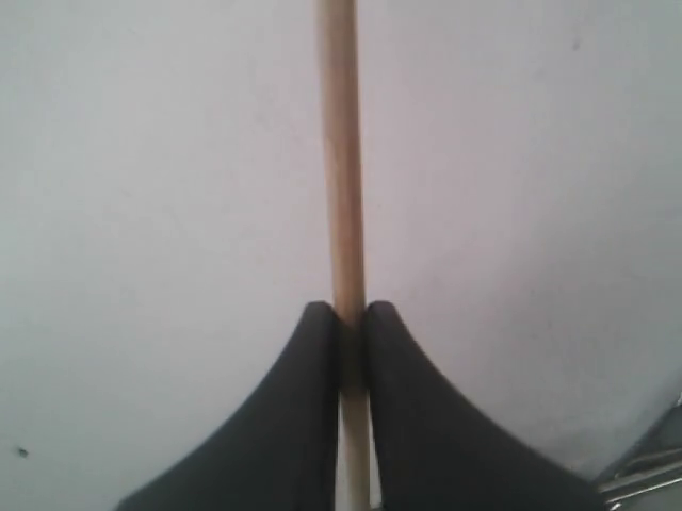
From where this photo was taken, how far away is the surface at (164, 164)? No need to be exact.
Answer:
16 centimeters
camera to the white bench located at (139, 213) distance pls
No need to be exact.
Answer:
17 centimeters
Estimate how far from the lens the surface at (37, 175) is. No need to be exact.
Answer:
17 centimeters
